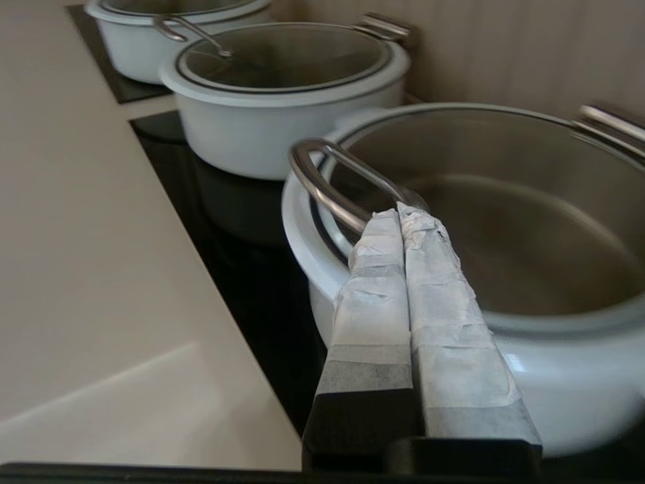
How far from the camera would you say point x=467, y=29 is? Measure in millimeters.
approximately 585 millimetres
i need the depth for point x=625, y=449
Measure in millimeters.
approximately 271 millimetres
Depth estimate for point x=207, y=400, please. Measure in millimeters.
approximately 333 millimetres
